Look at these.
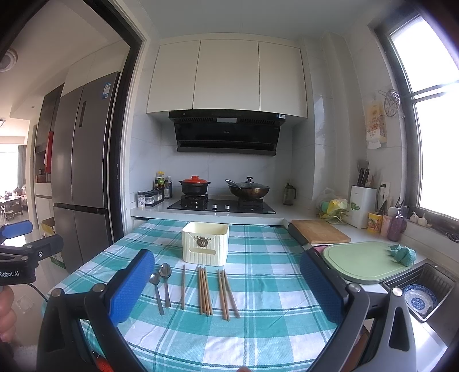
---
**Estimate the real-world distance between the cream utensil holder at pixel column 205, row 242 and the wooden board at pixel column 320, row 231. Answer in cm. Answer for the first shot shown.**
About 55.7 cm.

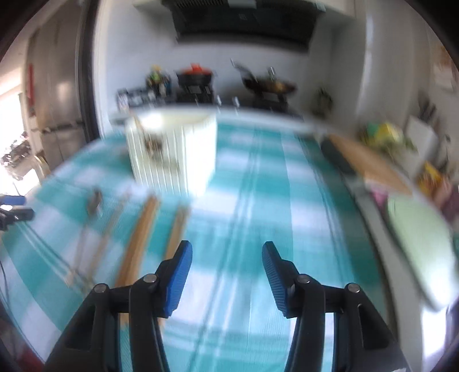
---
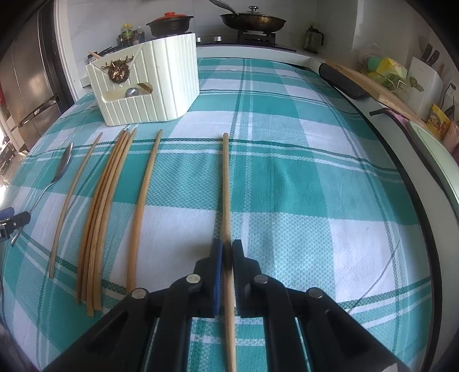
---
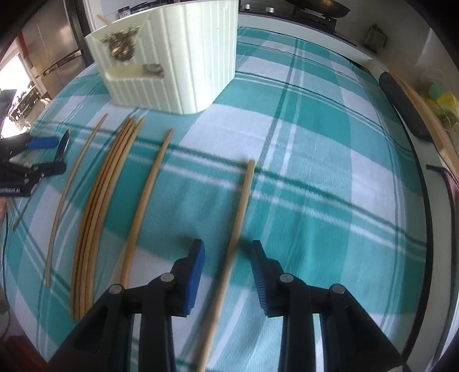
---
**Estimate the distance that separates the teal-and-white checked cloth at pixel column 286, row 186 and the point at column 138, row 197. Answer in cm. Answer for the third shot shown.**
About 14.4 cm.

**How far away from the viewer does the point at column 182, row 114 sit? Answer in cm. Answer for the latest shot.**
About 17.9 cm.

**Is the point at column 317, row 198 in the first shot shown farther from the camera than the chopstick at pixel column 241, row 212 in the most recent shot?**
Yes.

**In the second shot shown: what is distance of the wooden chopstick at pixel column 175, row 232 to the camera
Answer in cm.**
About 26.2 cm.

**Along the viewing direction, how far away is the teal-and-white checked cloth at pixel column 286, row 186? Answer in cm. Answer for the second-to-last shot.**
About 16.1 cm.

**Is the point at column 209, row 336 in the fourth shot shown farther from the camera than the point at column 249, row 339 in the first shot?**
No.

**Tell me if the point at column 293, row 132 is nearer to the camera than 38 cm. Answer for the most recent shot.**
Yes.

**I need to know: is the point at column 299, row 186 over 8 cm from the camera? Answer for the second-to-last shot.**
Yes.

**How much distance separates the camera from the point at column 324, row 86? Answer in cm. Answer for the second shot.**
About 93.8 cm.

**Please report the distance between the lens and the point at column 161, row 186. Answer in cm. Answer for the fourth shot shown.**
About 14.6 cm.

